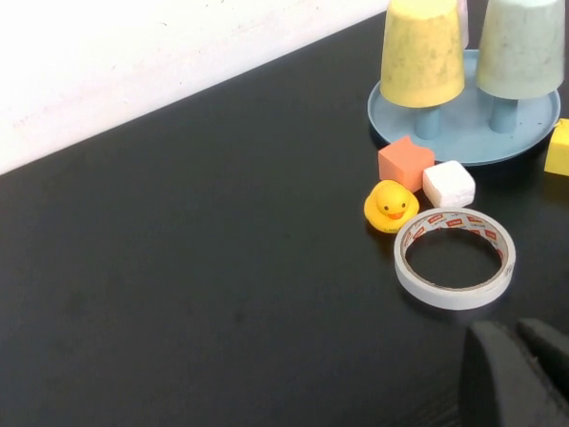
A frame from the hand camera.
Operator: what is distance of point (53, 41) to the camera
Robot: Looks like 605 mm.
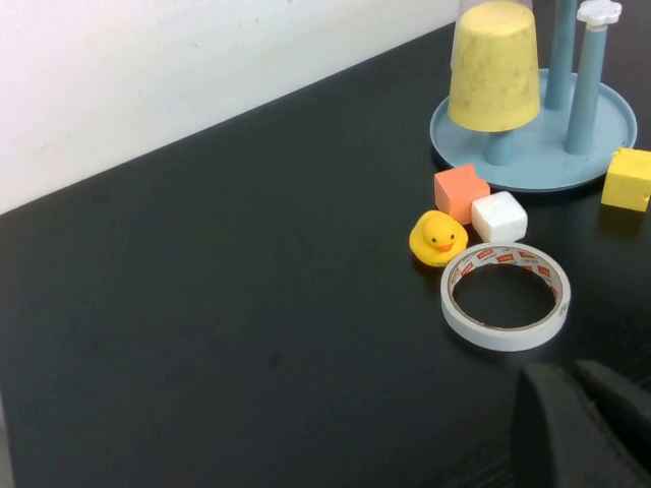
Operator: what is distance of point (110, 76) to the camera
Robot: Looks like 626 mm.
